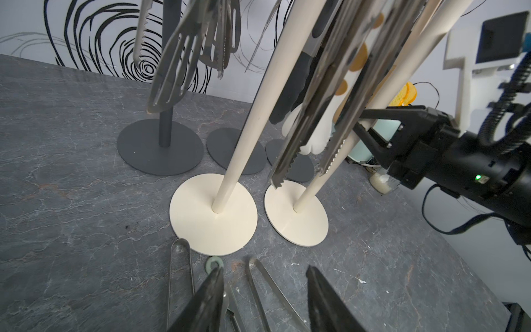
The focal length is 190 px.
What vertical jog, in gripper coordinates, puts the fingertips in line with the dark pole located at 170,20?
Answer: It's 13.5 centimeters up in the gripper's frame.
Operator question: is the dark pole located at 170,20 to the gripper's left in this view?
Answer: Yes.
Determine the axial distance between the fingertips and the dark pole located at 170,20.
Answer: It's 20.4 centimeters.
